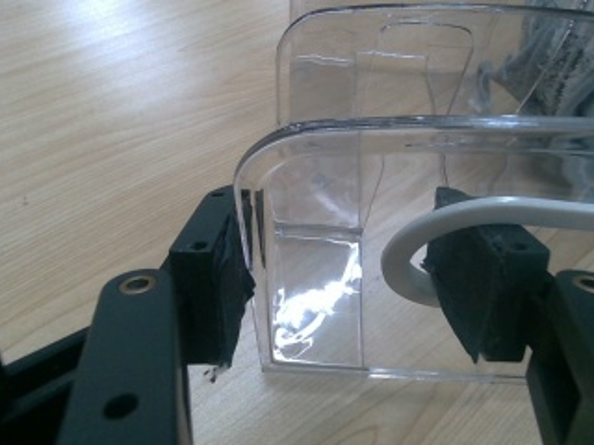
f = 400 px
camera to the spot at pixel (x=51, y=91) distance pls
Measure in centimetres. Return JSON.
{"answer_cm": 28.8}
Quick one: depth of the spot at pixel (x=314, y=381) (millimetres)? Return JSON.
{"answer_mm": 180}
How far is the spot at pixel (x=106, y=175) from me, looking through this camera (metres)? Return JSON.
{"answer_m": 0.246}
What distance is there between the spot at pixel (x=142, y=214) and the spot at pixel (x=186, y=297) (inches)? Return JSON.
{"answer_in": 6.5}
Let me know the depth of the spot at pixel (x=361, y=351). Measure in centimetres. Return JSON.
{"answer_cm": 18.8}
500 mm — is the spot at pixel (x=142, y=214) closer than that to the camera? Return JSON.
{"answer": true}
